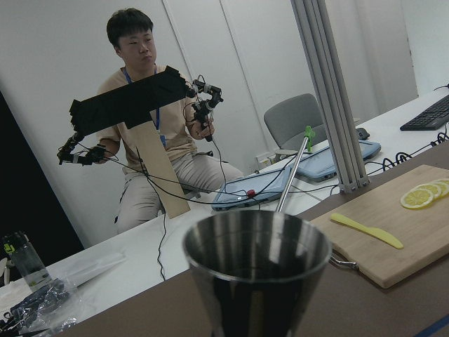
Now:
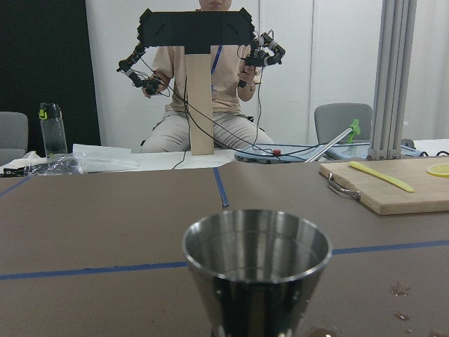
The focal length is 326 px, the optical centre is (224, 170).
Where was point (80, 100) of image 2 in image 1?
[32, 188]
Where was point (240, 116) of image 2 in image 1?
[199, 154]
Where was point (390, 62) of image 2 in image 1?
[331, 107]
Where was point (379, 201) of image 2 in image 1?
[380, 275]
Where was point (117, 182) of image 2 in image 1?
[122, 324]
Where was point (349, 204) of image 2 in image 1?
[351, 278]
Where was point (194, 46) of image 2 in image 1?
[133, 117]
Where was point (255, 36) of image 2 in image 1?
[188, 86]
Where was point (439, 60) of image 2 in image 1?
[355, 28]
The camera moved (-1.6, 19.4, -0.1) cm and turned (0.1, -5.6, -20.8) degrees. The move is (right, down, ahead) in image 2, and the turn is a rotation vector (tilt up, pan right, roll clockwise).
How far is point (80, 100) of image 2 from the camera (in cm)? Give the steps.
Match in image 1: (32, 188)
Lens distortion: small
Corrected for the turn = (32, 188) rotated by (-0.1, 5.6, 20.8) degrees = (78, 127)
Disparity in y = 127 - 100 = 27 px
Pixels from centre = 127 - 170 = -43 px
Depth = (focal length * move down - pixels from centre * move ahead) / disparity = (326 * 19.4 - (-43) * (-0.1)) / 27 = (6324.4 - 4.3) / 27 = 6320.1 / 27 = 234.1 cm
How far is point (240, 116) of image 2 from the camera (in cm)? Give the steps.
Match in image 1: (199, 154)
Lens distortion: small
Corrected for the turn = (199, 154) rotated by (-0.1, 5.6, 20.8) degrees = (237, 152)
Disparity in y = 152 - 116 = 36 px
Pixels from centre = 152 - 170 = -18 px
Depth = (focal length * move down - pixels from centre * move ahead) / disparity = (326 * 19.4 - (-18) * (-0.1)) / 36 = (6324.4 - 1.8) / 36 = 6322.6 / 36 = 175.6 cm
